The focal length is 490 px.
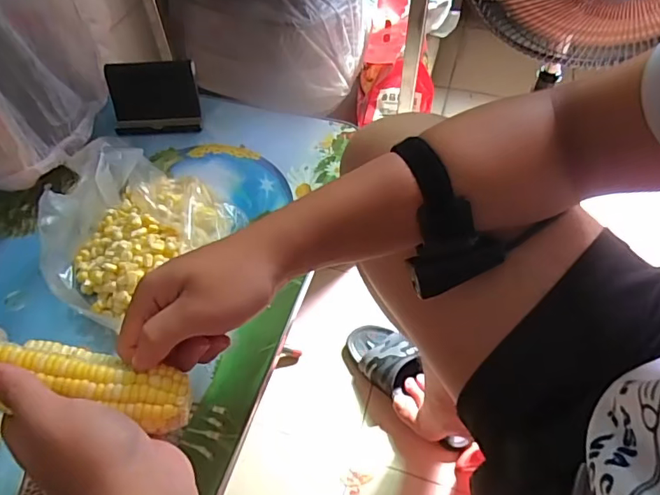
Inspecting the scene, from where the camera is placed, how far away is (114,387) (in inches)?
11.55

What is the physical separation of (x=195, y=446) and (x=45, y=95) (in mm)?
365

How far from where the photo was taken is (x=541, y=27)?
619 mm

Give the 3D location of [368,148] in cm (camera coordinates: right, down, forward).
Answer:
(3.5, -9.3, 45.3)

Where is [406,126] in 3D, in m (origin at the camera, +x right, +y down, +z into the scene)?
(0.072, -0.116, 0.463)

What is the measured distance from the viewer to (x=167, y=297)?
302mm

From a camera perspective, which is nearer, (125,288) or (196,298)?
(196,298)

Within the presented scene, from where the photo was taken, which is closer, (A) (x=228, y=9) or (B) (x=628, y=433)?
(B) (x=628, y=433)

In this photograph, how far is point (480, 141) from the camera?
0.334 m

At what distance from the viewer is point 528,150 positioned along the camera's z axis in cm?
33.0

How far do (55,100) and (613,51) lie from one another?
0.635m

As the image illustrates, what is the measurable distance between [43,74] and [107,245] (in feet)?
0.608

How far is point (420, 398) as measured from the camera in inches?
33.45

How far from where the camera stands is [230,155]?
1.817 feet

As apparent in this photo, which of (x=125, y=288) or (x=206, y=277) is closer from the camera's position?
(x=206, y=277)

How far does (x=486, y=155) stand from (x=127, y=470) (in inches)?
11.07

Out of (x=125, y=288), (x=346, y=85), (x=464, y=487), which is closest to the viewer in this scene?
(x=125, y=288)

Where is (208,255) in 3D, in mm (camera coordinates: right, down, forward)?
(-79, 4, 315)

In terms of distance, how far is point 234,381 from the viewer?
39.9 cm

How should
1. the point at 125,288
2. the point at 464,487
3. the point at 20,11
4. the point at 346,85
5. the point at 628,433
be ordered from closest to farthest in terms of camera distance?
the point at 628,433
the point at 125,288
the point at 20,11
the point at 464,487
the point at 346,85

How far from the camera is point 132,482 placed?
248 mm

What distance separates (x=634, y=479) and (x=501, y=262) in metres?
0.175

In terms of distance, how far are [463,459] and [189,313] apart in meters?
0.662
